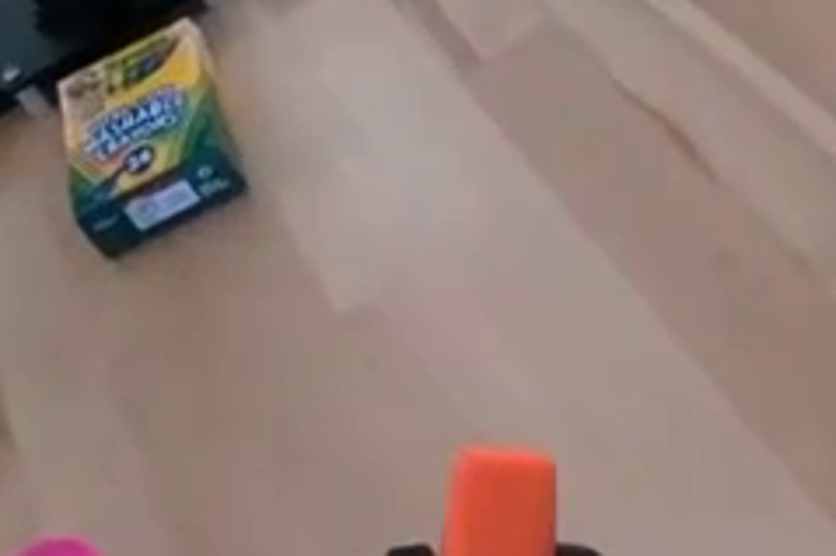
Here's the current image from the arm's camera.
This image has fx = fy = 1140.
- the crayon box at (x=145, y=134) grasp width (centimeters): 7.6
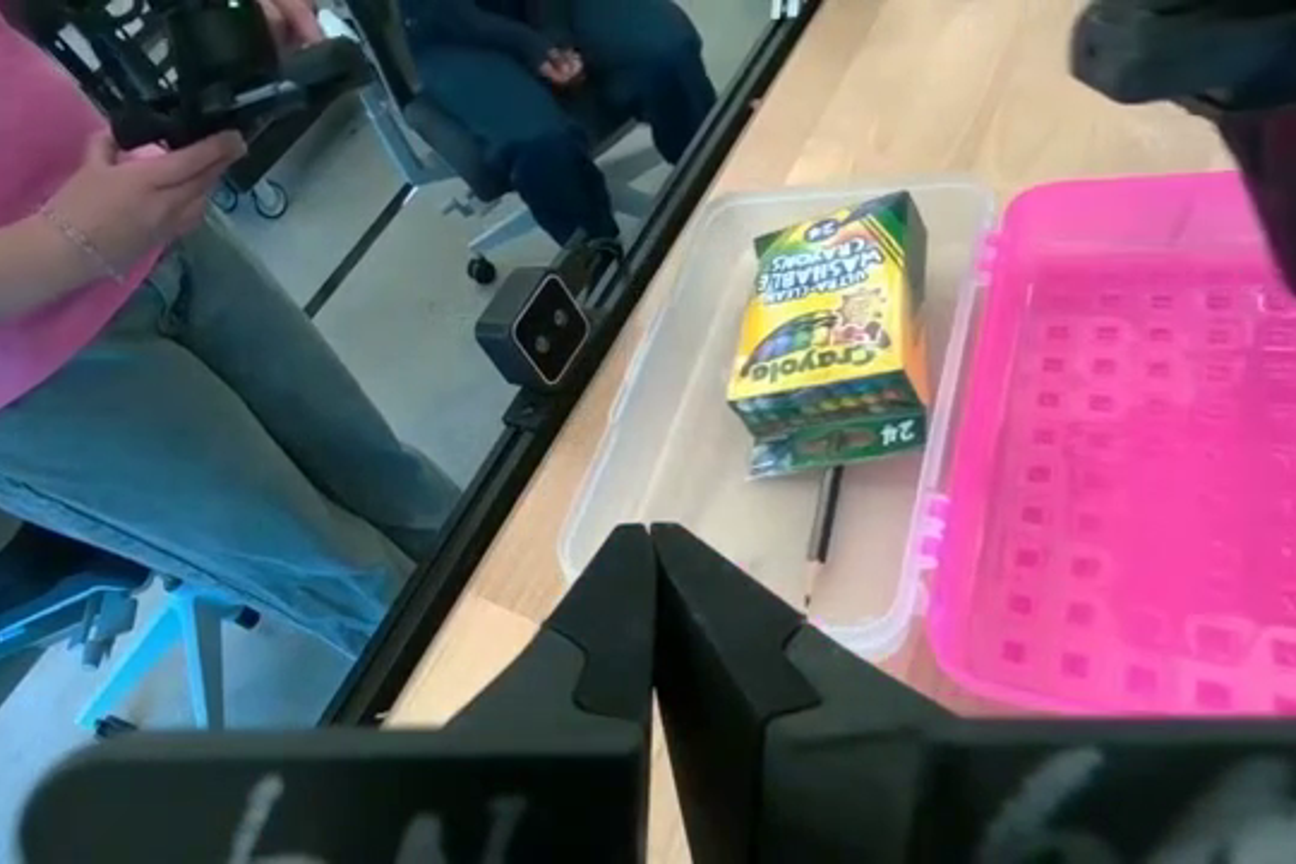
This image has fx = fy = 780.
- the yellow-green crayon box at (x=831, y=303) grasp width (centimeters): 7.0
